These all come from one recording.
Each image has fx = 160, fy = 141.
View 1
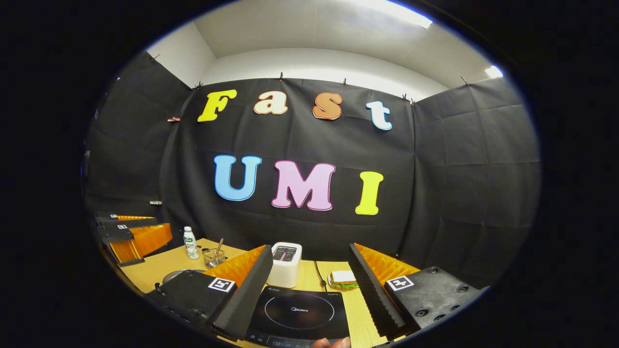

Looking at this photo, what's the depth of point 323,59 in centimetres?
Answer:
Its depth is about 118.5 centimetres.
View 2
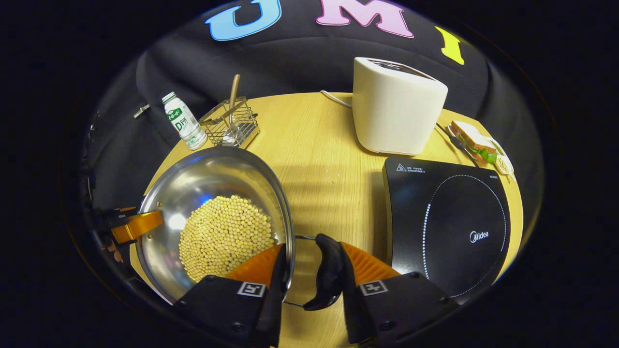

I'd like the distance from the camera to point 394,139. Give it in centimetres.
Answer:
Approximately 21.9 centimetres.
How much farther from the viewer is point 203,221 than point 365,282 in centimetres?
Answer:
About 12.4 centimetres further away.
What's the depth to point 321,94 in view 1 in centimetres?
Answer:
104.2 centimetres.
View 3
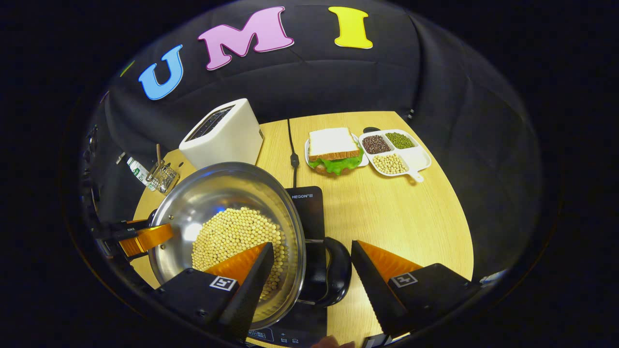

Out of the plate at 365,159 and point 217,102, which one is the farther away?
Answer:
It would be point 217,102.
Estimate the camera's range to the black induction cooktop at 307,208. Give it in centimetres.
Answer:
Close to 23.2 centimetres.
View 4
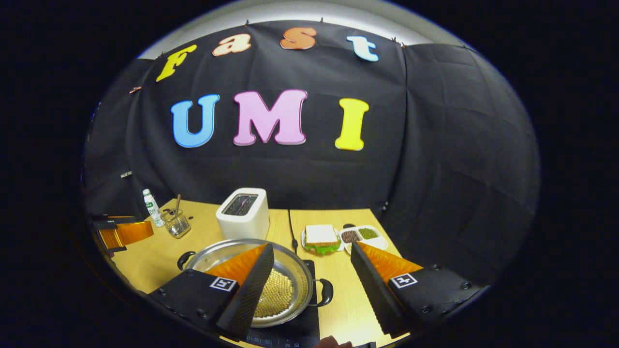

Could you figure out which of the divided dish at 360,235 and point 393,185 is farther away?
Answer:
Point 393,185, I'd say.
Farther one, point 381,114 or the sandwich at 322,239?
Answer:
That's point 381,114.
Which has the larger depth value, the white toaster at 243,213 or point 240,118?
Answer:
Point 240,118 is deeper.
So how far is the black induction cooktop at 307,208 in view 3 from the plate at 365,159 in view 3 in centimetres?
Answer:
It's about 17.7 centimetres.
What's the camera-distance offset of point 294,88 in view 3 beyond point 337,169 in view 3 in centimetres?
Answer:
24.3 centimetres farther.
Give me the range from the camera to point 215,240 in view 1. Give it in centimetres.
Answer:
Approximately 84.9 centimetres.
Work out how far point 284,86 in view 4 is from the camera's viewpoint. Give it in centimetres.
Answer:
The camera is 65.5 centimetres from point 284,86 in view 4.
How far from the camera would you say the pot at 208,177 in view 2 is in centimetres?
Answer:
About 20.4 centimetres from the camera.
